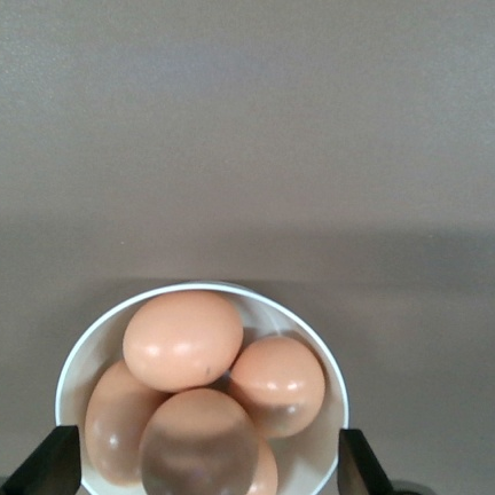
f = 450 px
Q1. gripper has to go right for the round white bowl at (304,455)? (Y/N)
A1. Y

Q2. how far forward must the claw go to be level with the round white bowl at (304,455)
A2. 0.033 m

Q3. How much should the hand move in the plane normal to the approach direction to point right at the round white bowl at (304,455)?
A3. 0.039 m to the right, 0.025 m down

